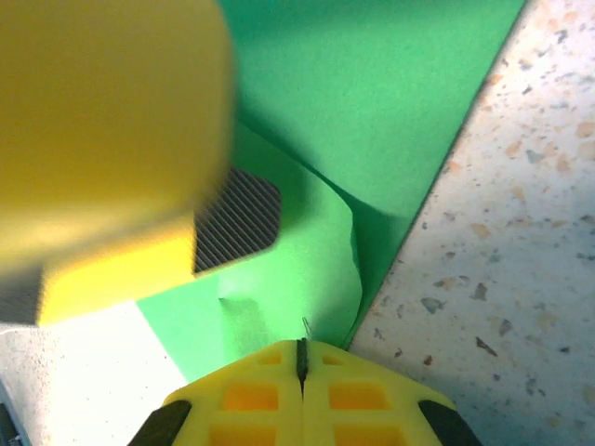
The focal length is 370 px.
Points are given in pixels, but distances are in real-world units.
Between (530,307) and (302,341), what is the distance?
0.163ft

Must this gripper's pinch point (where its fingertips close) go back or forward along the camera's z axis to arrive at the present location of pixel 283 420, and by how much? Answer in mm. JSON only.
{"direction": "back", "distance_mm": 35}

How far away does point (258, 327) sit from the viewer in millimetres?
106

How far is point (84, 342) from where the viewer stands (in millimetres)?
218

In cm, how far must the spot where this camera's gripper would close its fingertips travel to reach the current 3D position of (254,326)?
2.1

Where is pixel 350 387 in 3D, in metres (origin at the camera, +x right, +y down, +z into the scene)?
(0.010, 0.032, 0.071)

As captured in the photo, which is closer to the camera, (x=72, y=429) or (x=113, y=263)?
(x=113, y=263)

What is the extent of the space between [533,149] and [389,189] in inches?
1.08

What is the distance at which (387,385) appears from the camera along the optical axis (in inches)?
2.70

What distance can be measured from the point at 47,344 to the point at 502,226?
1.058ft

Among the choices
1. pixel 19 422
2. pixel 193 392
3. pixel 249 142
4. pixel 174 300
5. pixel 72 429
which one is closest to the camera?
pixel 193 392

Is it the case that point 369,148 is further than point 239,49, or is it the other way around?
point 239,49

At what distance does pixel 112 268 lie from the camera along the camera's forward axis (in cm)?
8.4

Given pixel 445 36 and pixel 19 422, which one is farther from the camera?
pixel 19 422

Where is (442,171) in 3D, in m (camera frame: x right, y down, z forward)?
(0.028, -0.011, 0.072)

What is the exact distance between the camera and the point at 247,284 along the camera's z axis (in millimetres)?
109

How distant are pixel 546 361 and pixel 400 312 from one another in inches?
1.06

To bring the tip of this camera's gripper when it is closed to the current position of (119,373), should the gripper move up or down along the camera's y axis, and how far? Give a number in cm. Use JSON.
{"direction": "down", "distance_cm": 3.9}

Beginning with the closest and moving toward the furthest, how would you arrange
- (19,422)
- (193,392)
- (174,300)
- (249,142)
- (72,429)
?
(193,392)
(249,142)
(174,300)
(72,429)
(19,422)

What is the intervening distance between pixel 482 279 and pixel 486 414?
25 millimetres

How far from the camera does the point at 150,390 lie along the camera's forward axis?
16.0 centimetres

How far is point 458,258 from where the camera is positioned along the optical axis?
70 millimetres

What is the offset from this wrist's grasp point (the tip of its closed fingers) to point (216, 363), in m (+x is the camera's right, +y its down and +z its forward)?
(-0.029, 0.012, 0.030)

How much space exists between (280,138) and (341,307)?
48 millimetres

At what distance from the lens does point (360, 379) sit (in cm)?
7.1

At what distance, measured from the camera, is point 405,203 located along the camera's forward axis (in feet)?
0.252

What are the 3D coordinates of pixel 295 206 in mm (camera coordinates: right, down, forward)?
(-1, -5, 96)
